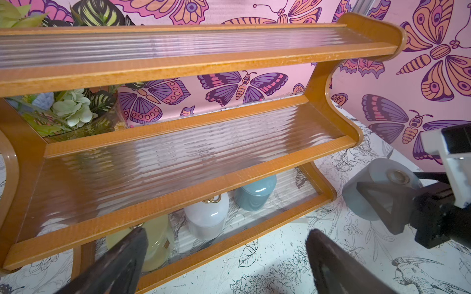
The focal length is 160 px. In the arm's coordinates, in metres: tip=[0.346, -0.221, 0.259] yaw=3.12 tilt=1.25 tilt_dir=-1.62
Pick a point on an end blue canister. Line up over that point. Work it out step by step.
End blue canister: at (252, 194)
Spot straight below the gripper: (218, 271)
Offset right in the picture ≈ 0.059 m
Offset up in the picture ≈ 0.115 m
Picture right, in the arm's axes = (cos(yaw), sin(yaw)) = (cos(3.12), sin(3.12)) = (-1.000, 0.022)
Picture up, in the arm's axes = (-sin(yaw), cos(yaw)) = (-0.022, -1.000)
Move = offset right × picture right + offset up × picture up = 0.059 × (-1.000, 0.022) + 0.115 × (-0.022, -1.000) = (-0.062, -0.114) m
New position = tip + move = (0.346, -0.221) + (-0.062, -0.114) = (0.284, -0.335) m
Distance to move = √((-0.062)² + (-0.114)²) = 0.130 m
Lined up to begin with (within 0.02 m)? 0.130 ≥ 0.02, so no
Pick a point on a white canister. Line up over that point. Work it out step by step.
White canister: at (206, 213)
Spot straight below the gripper: (218, 271)
Offset right in the picture ≈ -0.019 m
Offset up in the picture ≈ 0.076 m
Picture right, in the arm's axes = (cos(yaw), sin(yaw)) = (cos(3.12), sin(3.12)) = (-1.000, 0.022)
Picture up, in the arm's axes = (-sin(yaw), cos(yaw)) = (-0.022, -1.000)
Move = offset right × picture right + offset up × picture up = -0.019 × (-1.000, 0.022) + 0.076 × (-0.022, -1.000) = (0.017, -0.076) m
New position = tip + move = (0.346, -0.221) + (0.017, -0.076) = (0.363, -0.297) m
Distance to move = √(0.017² + (-0.076)²) = 0.078 m
Lined up to begin with (within 0.02 m)? 0.078 ≥ 0.02, so no
